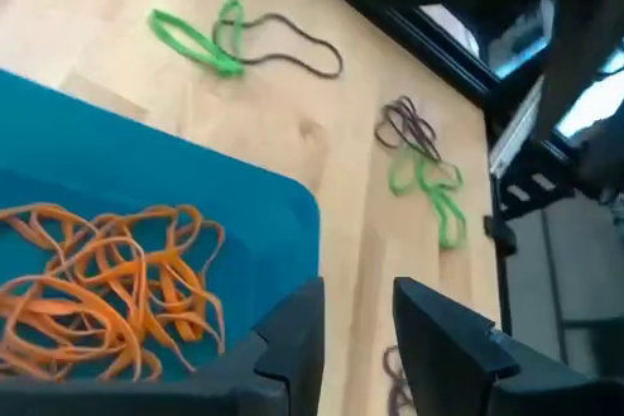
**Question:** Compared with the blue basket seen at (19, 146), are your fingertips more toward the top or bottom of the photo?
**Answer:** Bottom

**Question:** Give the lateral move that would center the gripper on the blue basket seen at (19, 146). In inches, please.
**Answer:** Left 6.3 in

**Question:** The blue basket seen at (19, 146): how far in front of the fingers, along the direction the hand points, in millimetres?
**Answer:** 104 mm

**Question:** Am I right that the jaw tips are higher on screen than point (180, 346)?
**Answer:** Yes

